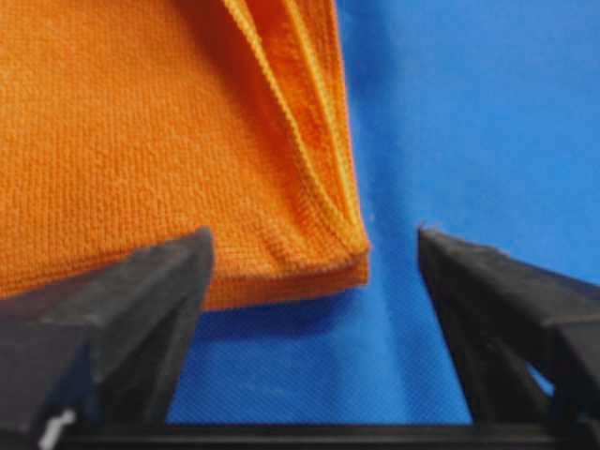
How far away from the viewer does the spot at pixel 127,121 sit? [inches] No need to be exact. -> 8
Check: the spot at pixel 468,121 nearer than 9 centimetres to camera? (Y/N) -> N.
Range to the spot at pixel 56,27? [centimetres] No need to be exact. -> 20
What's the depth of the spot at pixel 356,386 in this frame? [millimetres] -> 186
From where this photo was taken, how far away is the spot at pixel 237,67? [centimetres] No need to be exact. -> 19
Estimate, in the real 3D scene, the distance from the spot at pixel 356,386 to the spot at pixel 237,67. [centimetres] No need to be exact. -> 11
